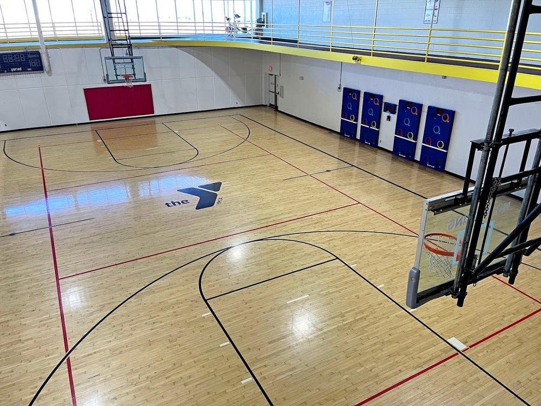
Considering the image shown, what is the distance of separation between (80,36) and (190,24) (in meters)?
5.85

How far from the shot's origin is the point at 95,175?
13875 millimetres

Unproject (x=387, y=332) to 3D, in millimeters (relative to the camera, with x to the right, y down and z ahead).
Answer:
(2031, 2238, 6922)

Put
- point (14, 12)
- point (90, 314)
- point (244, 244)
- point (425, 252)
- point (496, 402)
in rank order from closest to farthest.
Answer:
point (425, 252) < point (496, 402) < point (90, 314) < point (244, 244) < point (14, 12)

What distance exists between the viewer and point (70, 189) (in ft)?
41.8

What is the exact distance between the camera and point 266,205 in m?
11.5

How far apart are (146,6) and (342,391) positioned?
21.6m

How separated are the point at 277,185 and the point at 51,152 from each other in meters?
9.66

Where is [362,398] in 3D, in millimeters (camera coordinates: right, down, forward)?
(1315, 2796, 5723)

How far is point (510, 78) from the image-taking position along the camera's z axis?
124 inches

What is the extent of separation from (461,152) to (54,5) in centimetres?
1963

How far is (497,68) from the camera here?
1036 cm

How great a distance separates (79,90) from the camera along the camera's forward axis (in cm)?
1977

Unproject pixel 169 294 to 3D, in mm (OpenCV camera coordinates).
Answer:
(-1993, 1801, 7840)

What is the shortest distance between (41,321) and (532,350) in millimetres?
8392

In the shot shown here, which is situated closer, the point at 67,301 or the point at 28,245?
the point at 67,301

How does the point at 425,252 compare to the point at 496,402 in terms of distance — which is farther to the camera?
the point at 496,402

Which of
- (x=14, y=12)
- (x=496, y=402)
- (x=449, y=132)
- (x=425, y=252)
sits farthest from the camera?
(x=14, y=12)

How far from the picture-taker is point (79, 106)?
20.0 meters

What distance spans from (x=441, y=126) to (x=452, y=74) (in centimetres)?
282

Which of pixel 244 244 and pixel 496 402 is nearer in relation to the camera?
pixel 496 402

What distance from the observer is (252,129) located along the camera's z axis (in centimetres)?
1959

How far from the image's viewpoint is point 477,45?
12.0 m
